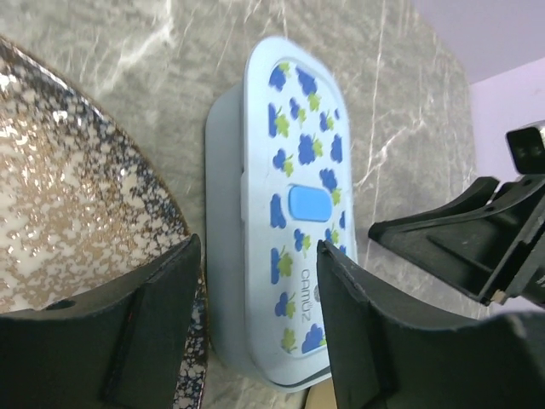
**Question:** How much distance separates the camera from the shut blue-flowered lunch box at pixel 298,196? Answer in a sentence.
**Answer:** It's roughly 0.182 metres from the lens.

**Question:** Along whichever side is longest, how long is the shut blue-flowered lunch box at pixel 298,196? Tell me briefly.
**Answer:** 0.185 metres.

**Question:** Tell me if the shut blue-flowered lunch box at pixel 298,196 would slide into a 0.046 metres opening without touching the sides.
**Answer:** No

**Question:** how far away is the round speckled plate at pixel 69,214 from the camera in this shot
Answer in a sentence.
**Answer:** That's 0.147 metres.

